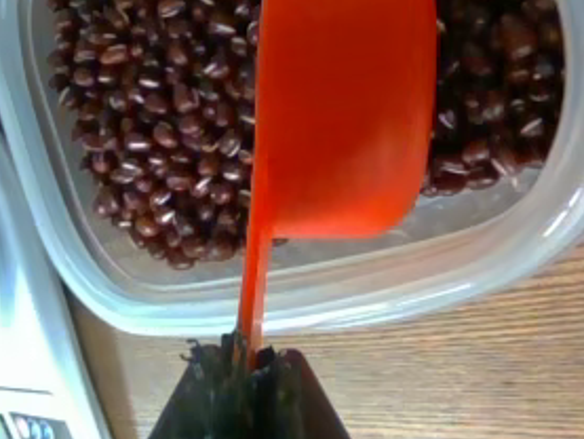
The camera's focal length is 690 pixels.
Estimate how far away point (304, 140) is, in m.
0.108
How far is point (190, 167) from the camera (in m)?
0.178
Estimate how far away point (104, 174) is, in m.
0.191
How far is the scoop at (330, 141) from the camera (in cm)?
11.7
